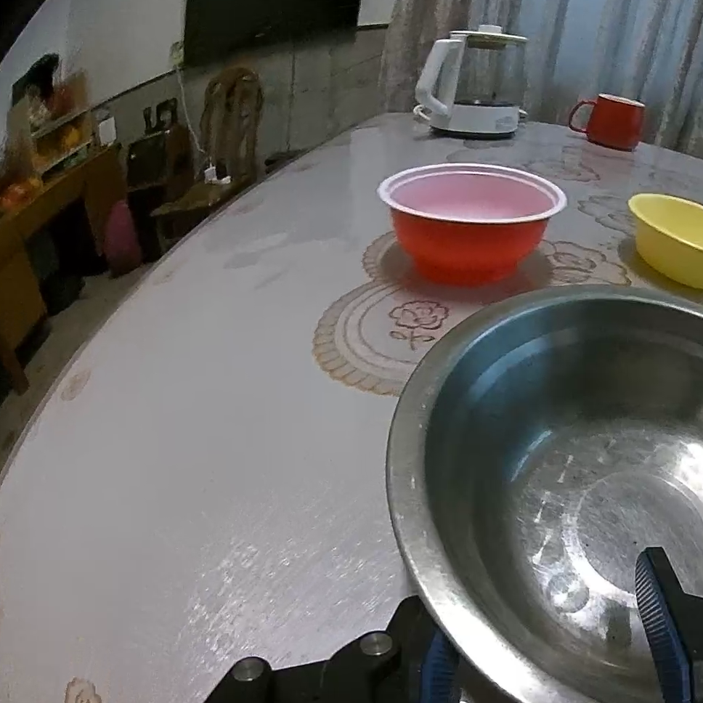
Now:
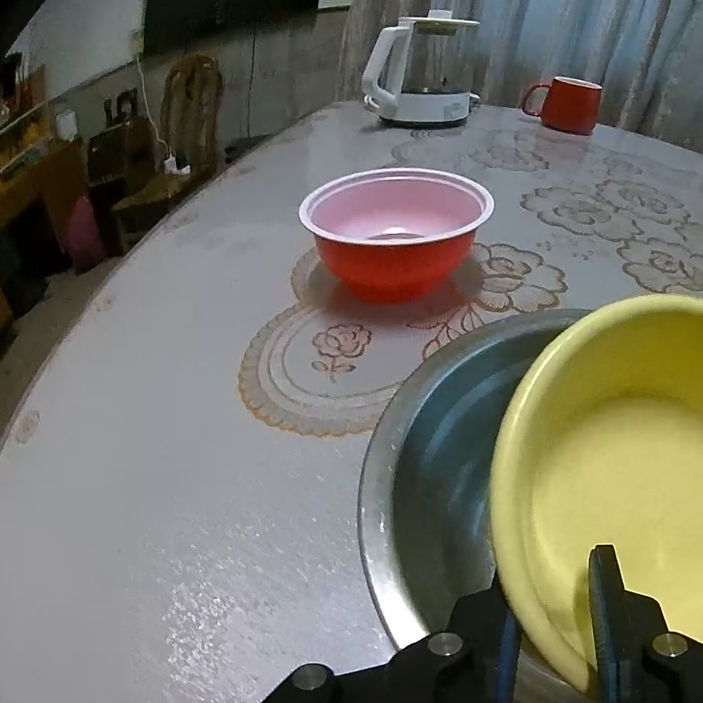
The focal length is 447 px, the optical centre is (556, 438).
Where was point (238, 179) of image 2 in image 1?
[297, 175]
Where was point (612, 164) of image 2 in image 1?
[658, 178]
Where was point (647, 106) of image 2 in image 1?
[681, 130]
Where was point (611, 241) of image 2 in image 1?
hidden
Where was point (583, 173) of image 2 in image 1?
[632, 185]
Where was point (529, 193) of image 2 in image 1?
[584, 200]
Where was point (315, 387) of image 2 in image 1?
[394, 353]
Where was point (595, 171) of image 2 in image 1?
[643, 184]
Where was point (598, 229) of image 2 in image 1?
hidden
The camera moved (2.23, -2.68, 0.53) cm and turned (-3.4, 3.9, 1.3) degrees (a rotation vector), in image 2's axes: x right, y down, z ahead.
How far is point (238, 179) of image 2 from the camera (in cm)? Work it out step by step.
In image 1: (297, 175)
Lens distortion: too large to triangulate
Estimated depth ≈ 32.3 cm
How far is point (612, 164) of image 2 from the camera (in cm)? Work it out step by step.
In image 1: (658, 178)
Lens distortion: too large to triangulate
Estimated depth ≈ 50.5 cm
